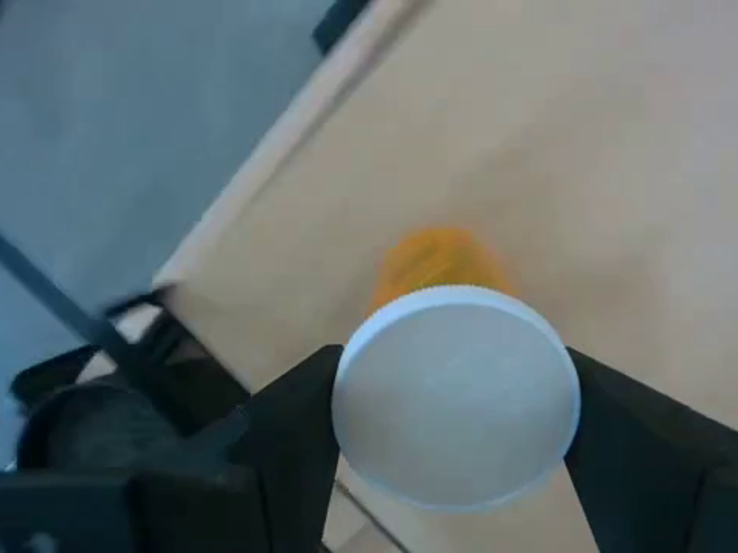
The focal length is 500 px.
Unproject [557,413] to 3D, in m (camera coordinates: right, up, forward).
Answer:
(0.034, -0.024, 0.086)

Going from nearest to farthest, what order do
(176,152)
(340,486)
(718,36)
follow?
(718,36) → (340,486) → (176,152)

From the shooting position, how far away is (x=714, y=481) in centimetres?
5.4

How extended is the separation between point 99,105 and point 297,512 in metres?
1.41

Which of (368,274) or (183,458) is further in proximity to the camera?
(368,274)

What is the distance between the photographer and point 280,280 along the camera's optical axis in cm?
17.9

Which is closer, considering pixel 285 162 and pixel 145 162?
pixel 285 162

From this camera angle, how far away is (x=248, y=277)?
18.1cm

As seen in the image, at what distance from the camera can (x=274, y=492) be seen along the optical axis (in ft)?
0.21

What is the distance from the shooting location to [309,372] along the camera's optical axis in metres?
0.09

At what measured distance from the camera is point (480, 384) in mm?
86

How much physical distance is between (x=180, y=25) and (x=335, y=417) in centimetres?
130.0

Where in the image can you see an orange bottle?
(429, 264)

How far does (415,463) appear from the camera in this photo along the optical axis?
91 mm

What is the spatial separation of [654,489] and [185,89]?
1306 millimetres

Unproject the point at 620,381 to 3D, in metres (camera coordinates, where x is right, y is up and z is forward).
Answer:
(0.044, -0.018, 0.084)

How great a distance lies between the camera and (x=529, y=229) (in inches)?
6.17

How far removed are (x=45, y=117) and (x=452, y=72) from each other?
1.44 metres
